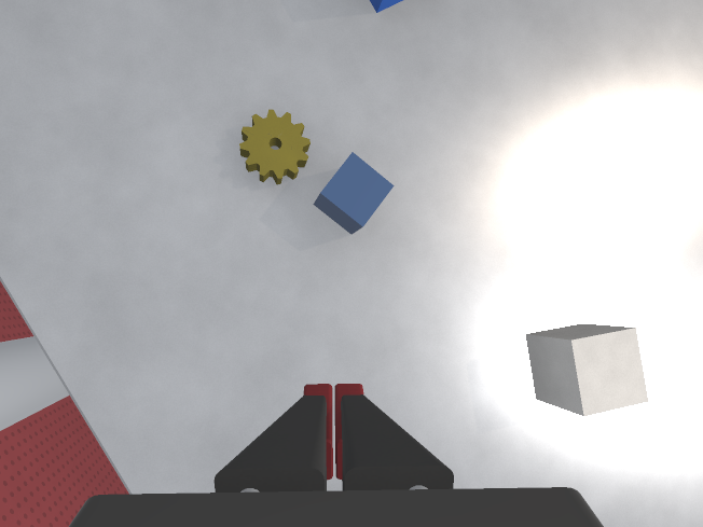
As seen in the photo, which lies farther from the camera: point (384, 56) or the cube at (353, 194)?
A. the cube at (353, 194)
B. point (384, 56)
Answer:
B
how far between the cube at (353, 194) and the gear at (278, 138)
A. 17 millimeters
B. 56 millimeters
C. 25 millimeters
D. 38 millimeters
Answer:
B
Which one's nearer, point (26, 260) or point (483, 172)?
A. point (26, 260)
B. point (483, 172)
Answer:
A
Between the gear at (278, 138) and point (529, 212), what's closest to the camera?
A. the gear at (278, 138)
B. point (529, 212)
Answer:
A
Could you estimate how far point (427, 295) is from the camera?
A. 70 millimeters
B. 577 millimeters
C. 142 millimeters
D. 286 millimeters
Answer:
D
